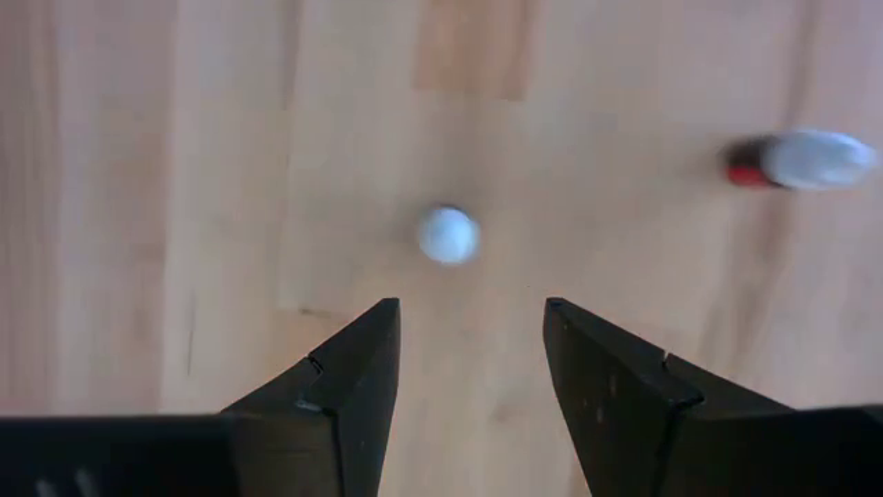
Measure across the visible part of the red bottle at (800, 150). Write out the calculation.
Actual span ~ 1.9 cm
Endpoints: (800, 130), (800, 188)
Span in pixels = 188 - 130 = 58 px
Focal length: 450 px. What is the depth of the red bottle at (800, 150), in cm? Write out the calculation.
Depth = focal length * actual span / span in pixels = 450 * 1.9 / 58 = 14.7 cm
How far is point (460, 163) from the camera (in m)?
0.173
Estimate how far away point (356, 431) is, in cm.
6.5
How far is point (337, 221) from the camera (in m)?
0.176
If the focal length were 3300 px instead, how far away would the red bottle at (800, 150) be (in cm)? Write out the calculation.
Depth = focal length * actual span / span in pixels = 3300 * 1.9 / 58 = 108.1 cm
